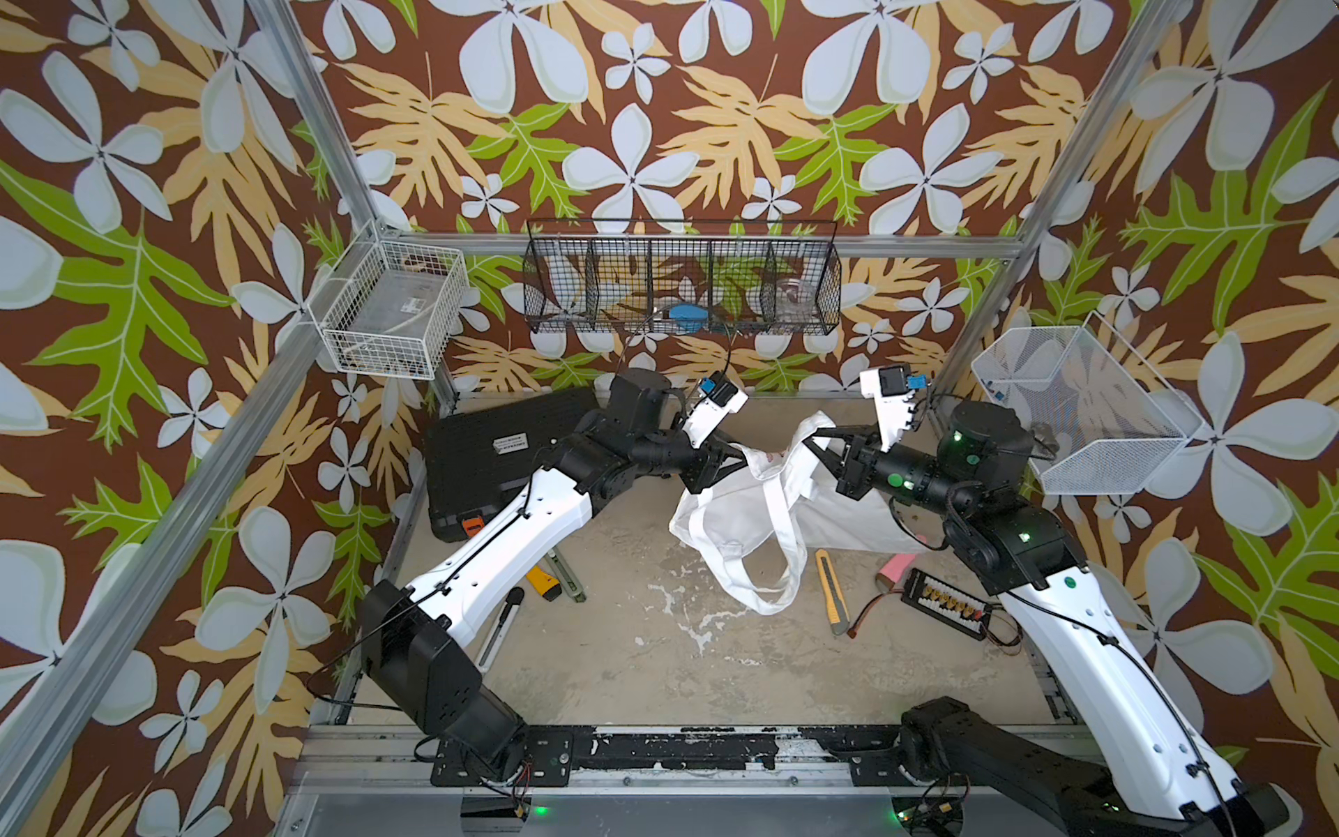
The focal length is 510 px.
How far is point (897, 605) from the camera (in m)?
0.915
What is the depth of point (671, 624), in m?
0.890
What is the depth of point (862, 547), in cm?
84.4
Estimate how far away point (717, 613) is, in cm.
90.3
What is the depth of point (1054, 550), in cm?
45.7
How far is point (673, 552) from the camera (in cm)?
97.4
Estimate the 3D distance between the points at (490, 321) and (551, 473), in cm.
70.6
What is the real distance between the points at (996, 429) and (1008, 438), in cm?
1.4
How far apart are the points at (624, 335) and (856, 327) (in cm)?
51.5
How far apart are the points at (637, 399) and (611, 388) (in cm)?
3.3
